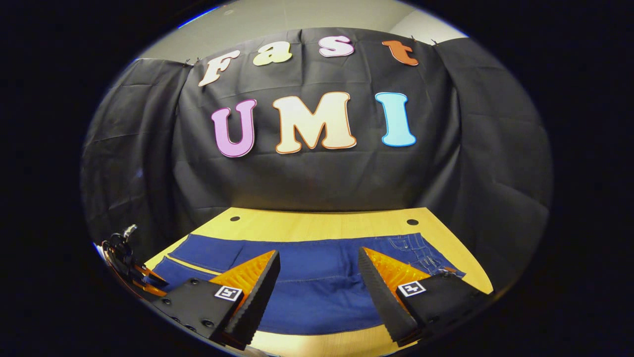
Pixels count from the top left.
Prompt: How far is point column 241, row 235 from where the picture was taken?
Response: Depth: 590 mm.

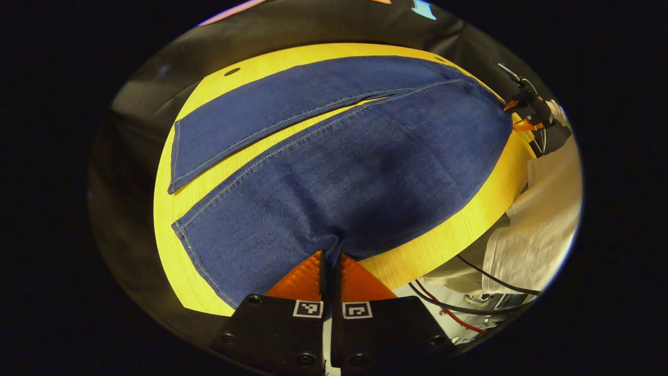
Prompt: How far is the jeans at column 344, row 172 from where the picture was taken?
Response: Depth: 166 mm.

